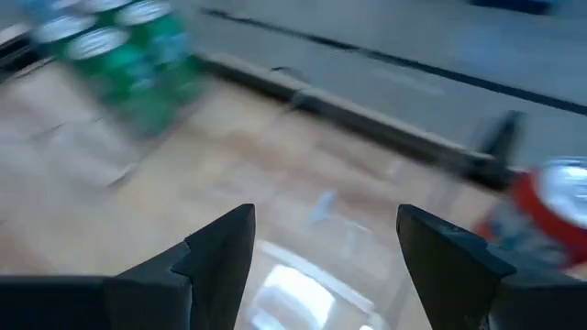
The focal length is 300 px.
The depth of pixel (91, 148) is 41 centimetres.
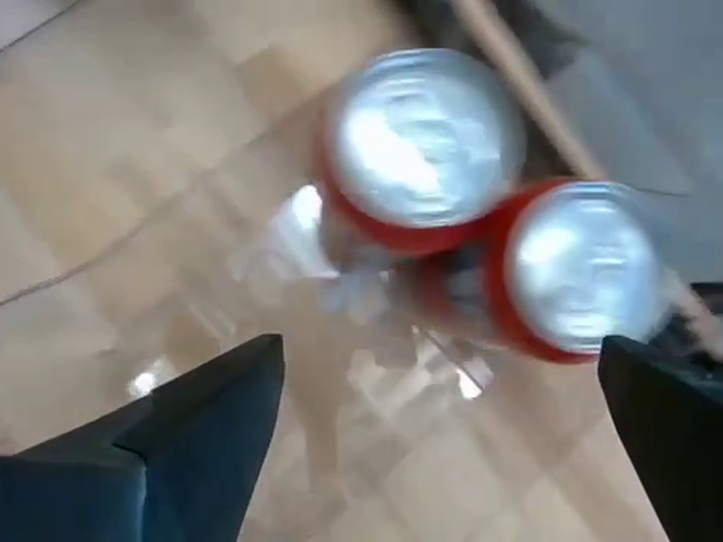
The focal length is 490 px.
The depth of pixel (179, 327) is 26 centimetres.
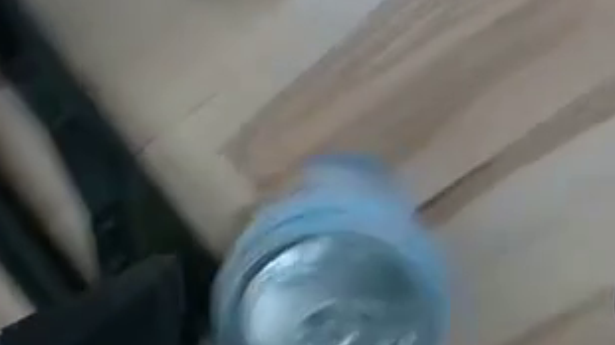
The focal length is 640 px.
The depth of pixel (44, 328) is 8 centimetres.
